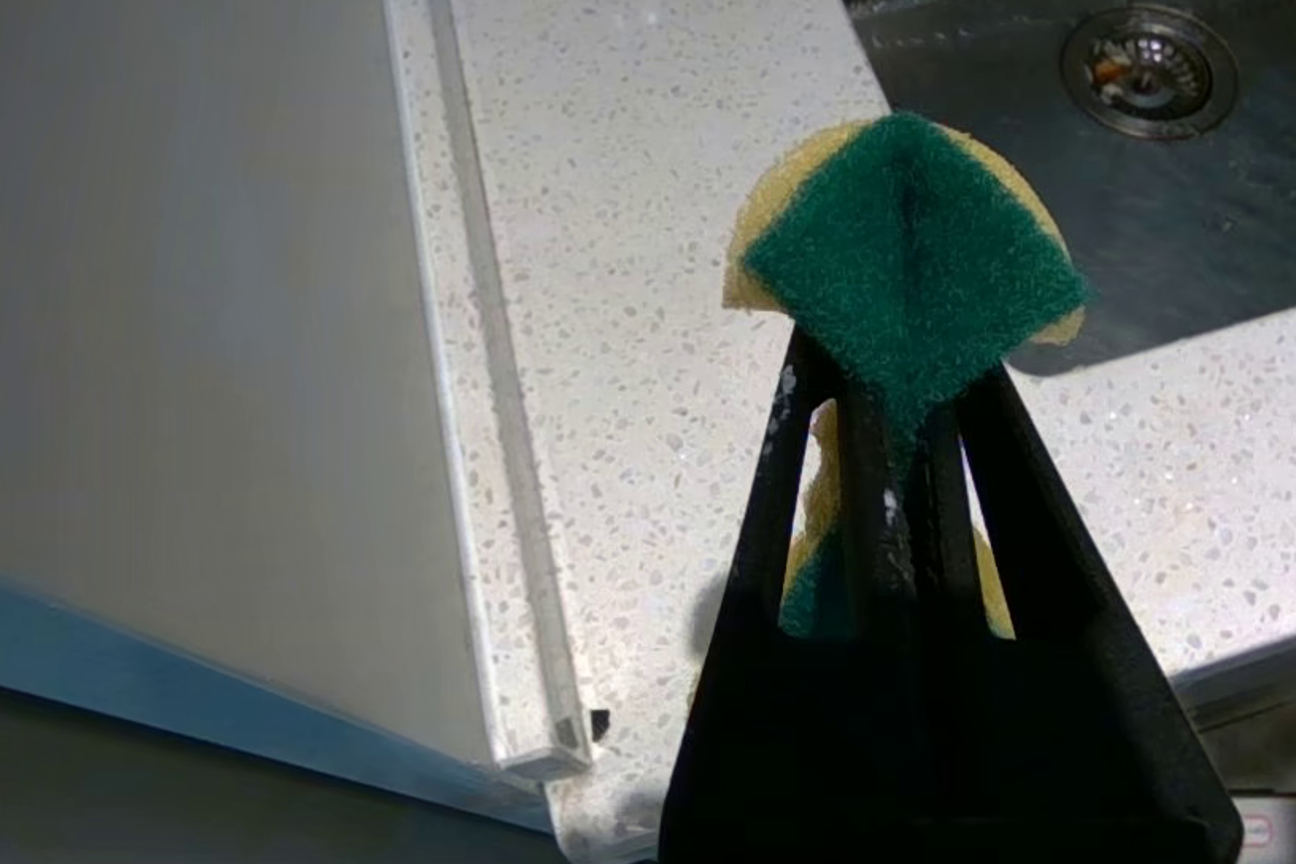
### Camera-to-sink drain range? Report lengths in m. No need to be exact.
0.70 meters

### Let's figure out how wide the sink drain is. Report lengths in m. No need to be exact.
0.12 meters

